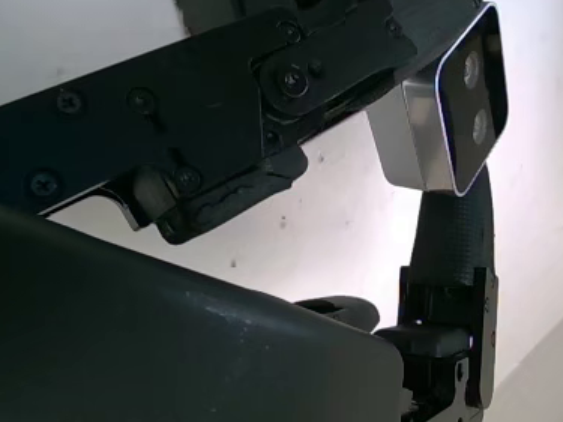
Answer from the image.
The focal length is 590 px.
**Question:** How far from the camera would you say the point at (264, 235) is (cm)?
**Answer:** 28.4 cm, roughly.

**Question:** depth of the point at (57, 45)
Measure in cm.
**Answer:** Its depth is about 18.6 cm.

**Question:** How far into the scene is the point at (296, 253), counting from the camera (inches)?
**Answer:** About 12.0 in.

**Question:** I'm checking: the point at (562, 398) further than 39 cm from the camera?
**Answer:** yes

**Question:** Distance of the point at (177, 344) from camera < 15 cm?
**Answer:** yes

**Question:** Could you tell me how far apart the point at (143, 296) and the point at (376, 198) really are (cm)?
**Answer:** Looks like 27.2 cm.

